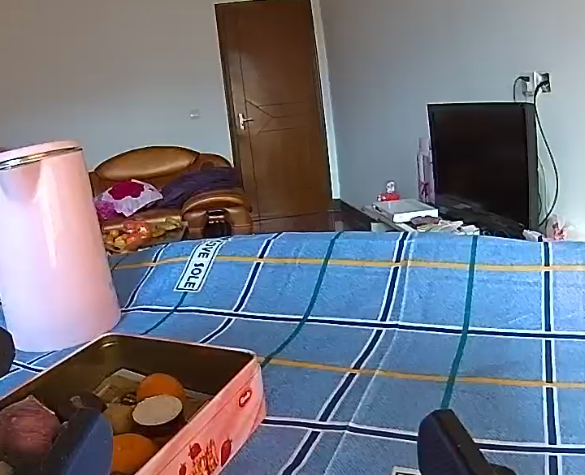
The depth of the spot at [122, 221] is 3.28m.
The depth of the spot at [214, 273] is 0.57m.
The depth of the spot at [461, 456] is 0.09m.
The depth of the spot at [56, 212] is 0.47m.
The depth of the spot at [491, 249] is 0.48m.
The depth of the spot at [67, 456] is 0.09m.
